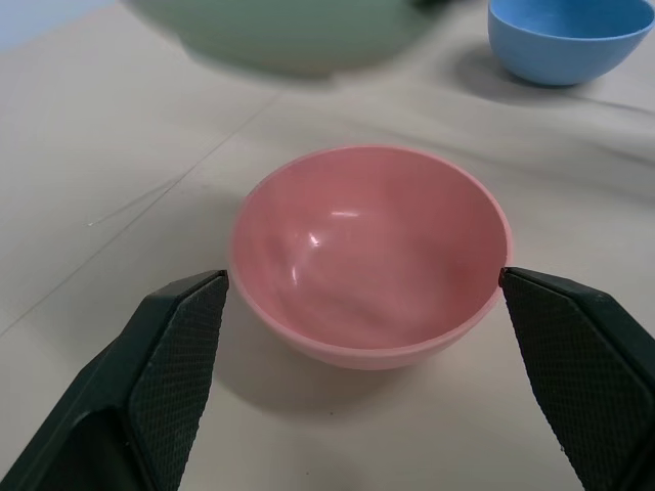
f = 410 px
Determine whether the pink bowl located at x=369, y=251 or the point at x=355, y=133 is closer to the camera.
the pink bowl located at x=369, y=251
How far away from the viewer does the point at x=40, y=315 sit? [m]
0.24 m
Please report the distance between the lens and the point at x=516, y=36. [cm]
33 cm
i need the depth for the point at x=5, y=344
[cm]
23 cm
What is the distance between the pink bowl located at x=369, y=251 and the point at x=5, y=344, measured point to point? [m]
0.22 m
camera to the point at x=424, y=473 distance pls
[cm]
17 cm
